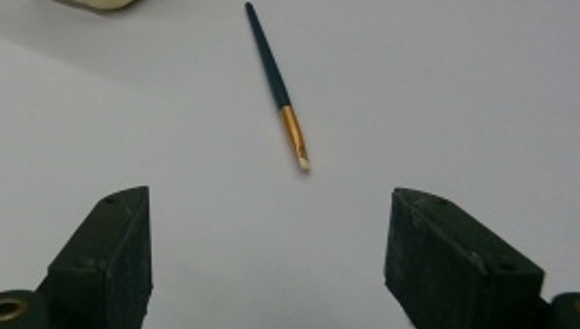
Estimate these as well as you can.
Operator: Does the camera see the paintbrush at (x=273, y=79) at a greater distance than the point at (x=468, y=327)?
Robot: yes
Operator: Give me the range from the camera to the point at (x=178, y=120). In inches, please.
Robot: 9.6 in
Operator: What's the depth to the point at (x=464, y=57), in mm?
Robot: 304 mm
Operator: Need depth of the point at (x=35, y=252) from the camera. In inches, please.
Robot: 7.1 in
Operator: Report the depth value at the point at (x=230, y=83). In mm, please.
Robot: 267 mm
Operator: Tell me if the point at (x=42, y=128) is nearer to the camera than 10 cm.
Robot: no
